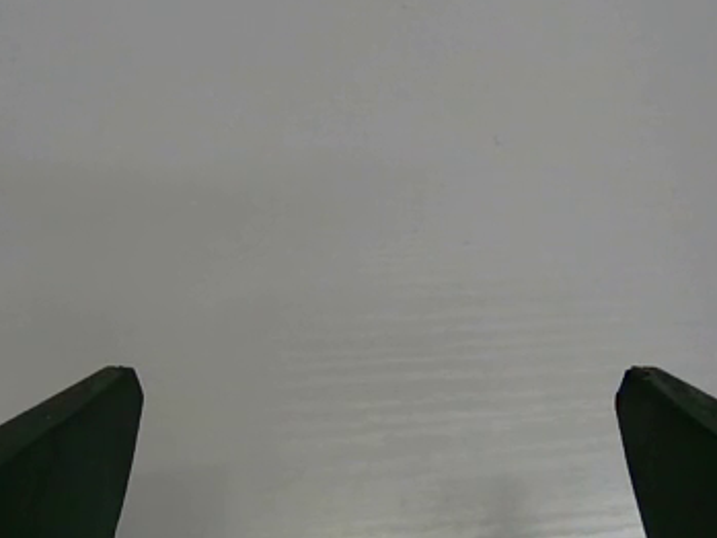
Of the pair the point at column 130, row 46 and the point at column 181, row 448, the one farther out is the point at column 130, row 46.
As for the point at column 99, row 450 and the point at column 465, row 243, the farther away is the point at column 465, row 243.
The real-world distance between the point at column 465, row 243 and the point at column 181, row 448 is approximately 9.9 cm.
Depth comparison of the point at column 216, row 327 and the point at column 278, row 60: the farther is the point at column 278, row 60.
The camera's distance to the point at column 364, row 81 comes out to 26.5 cm.
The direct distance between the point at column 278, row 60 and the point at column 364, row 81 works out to 3.0 cm.
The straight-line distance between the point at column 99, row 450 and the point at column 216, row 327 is 9.9 cm.
